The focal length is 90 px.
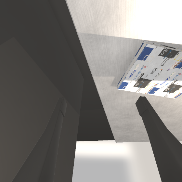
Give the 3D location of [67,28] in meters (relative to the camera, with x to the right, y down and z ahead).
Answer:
(-0.232, -0.610, 0.901)

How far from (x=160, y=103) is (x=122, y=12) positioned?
0.297 meters

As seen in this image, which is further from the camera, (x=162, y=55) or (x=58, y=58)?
(x=58, y=58)

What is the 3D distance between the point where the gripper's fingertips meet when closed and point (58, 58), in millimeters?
766

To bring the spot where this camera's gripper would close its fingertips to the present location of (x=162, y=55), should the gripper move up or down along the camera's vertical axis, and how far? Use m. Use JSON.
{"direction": "up", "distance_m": 0.076}

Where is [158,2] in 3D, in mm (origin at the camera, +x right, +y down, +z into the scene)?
(91, -119, 125)

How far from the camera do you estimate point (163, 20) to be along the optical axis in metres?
0.140

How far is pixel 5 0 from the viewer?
412mm

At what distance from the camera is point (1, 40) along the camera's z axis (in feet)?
1.211

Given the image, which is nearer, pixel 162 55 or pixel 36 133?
pixel 162 55

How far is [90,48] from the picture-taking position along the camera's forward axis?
0.573ft

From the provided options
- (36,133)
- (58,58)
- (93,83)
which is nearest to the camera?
(36,133)

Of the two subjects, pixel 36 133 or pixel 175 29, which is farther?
pixel 36 133

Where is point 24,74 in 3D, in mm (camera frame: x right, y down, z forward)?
(-319, -80, 445)

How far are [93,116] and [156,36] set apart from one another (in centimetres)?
232.3

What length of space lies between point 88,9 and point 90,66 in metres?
0.097

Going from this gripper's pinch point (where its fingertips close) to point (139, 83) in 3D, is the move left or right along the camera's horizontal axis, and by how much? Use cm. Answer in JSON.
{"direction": "right", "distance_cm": 10.3}

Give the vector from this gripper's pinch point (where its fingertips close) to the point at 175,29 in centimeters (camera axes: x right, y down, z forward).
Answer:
(12.1, -11.0, 2.5)

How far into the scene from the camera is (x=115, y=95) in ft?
0.920

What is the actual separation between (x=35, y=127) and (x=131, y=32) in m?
0.535

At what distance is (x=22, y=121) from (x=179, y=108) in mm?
615

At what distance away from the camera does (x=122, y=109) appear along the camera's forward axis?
1.123 feet

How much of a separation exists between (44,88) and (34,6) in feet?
1.740

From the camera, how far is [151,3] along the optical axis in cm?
12.6

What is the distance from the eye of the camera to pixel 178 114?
0.364 meters

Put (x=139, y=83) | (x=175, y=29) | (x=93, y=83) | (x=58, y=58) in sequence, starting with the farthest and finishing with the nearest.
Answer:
(x=93, y=83), (x=58, y=58), (x=139, y=83), (x=175, y=29)

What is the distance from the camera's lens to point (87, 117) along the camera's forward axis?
7.929 feet
